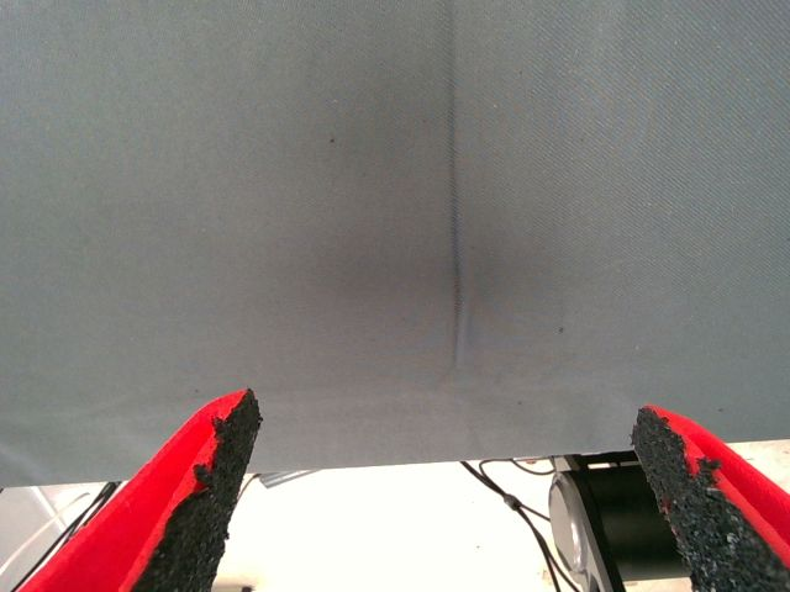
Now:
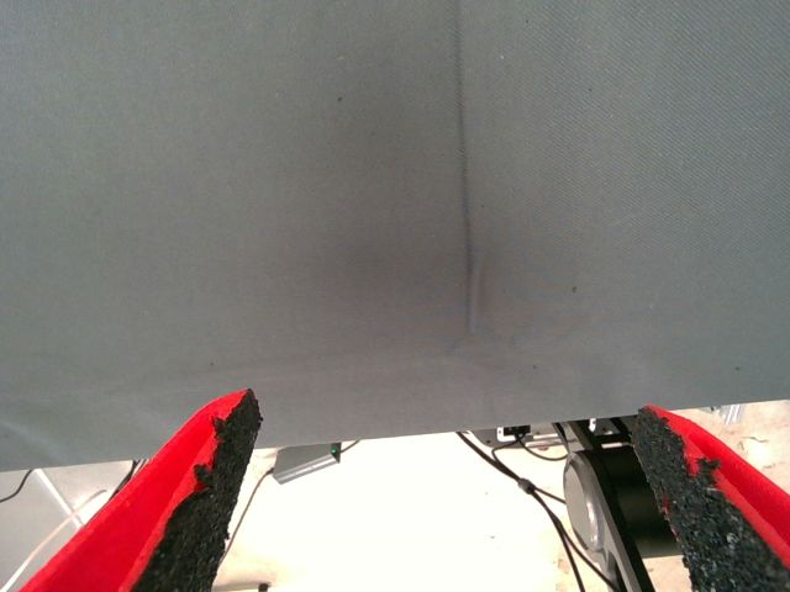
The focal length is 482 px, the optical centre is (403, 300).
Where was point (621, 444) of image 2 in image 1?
[608, 465]
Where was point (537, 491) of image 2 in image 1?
[523, 508]
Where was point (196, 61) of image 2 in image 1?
[190, 98]
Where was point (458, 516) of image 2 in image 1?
[444, 525]
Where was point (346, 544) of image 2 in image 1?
[331, 550]
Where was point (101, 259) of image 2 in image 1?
[88, 286]
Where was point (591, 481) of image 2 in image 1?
[576, 502]
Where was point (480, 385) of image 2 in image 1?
[465, 419]
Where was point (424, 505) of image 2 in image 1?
[410, 513]
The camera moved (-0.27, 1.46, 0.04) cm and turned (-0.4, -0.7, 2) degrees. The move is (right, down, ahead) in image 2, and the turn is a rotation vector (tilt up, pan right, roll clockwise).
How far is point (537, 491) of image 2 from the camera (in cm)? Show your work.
In image 1: (523, 508)
Lens distortion: small
Without the rotation = (523, 508) rotated by (0.4, 0.7, -2) degrees = (536, 500)
Parallax in y = 500 - 491 = 9 px, too small to triangulate
Estimated depth ~ 70.8 cm
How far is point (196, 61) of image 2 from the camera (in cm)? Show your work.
In image 1: (190, 98)
Lens distortion: small
Without the rotation = (190, 98) rotated by (0.4, 0.7, -2) degrees = (189, 103)
Parallax in y = 103 - 61 = 42 px
Pixels from centre = 103 - 300 = -197 px
Depth = (focal length * move down - pixels from centre * move ahead) / parallax = (482 * 1.46 - (-197) * 0.04) / 42 = (703.72 - (-7.88)) / 42 = 711.6 / 42 = 16.9 cm
